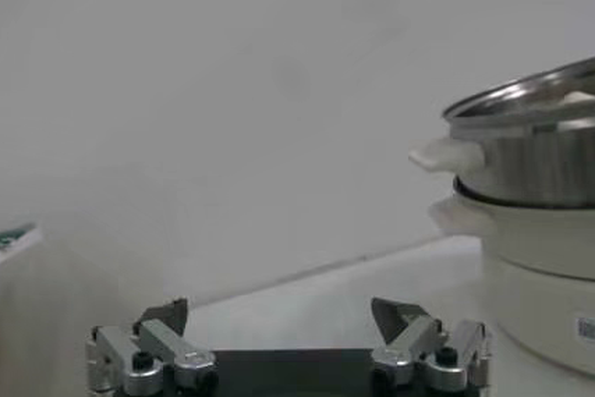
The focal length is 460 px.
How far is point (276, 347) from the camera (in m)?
0.55
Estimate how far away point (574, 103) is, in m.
0.29
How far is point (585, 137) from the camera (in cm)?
29.0
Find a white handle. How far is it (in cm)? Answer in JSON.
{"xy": [449, 155], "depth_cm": 38.1}
